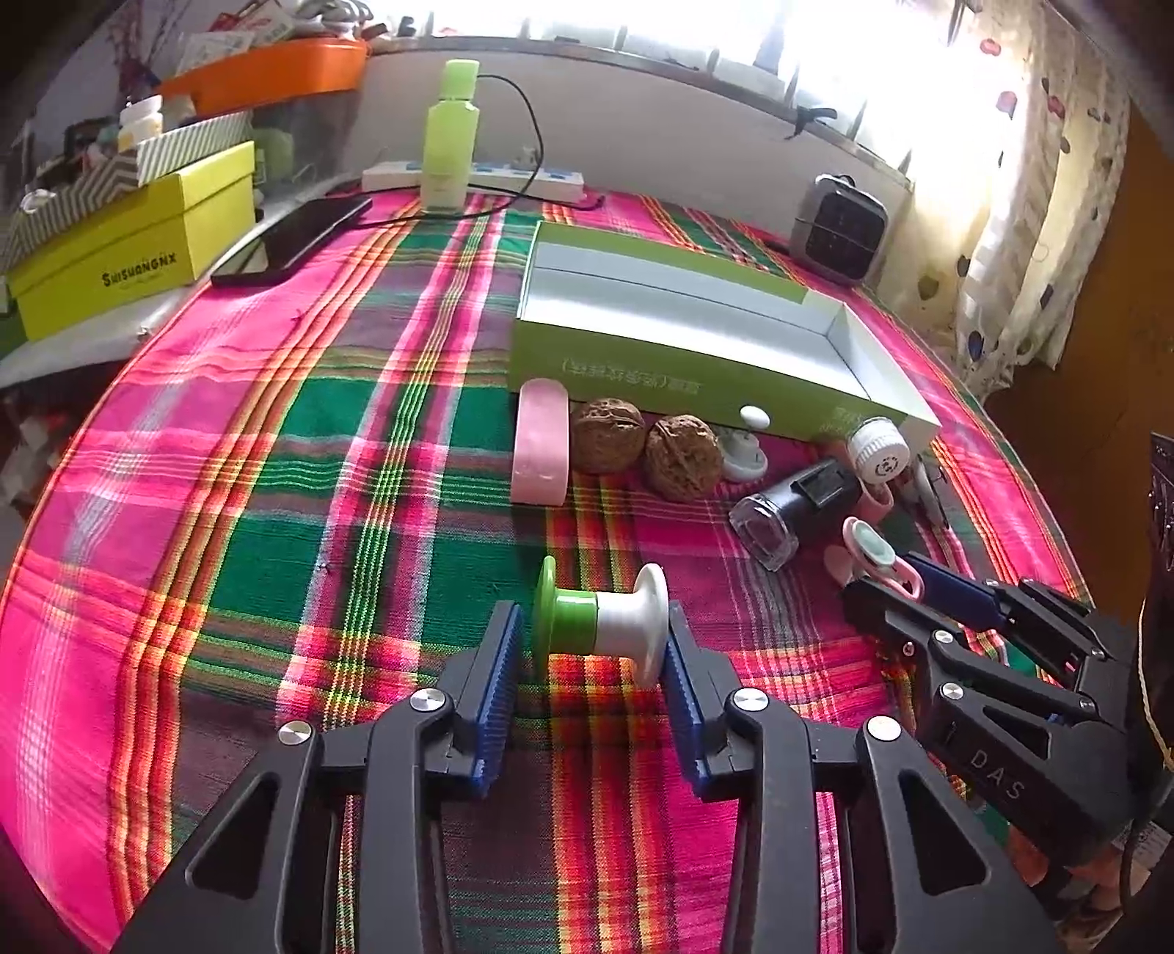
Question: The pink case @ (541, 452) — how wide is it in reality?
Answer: 1.8 cm

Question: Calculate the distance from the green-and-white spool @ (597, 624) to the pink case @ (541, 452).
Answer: 6.1 cm

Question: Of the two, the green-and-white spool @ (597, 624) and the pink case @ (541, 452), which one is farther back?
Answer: The pink case

